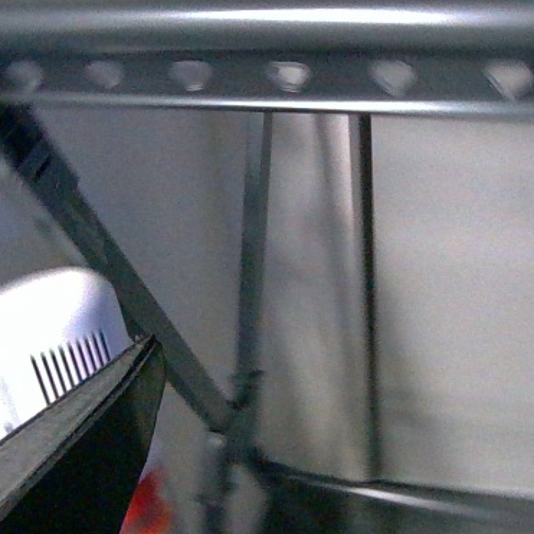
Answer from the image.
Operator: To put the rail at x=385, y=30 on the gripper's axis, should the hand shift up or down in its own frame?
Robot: Go up.
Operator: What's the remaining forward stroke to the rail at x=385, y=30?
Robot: Roughly 0.193 m ahead of the tips.
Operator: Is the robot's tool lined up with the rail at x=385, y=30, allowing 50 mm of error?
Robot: yes
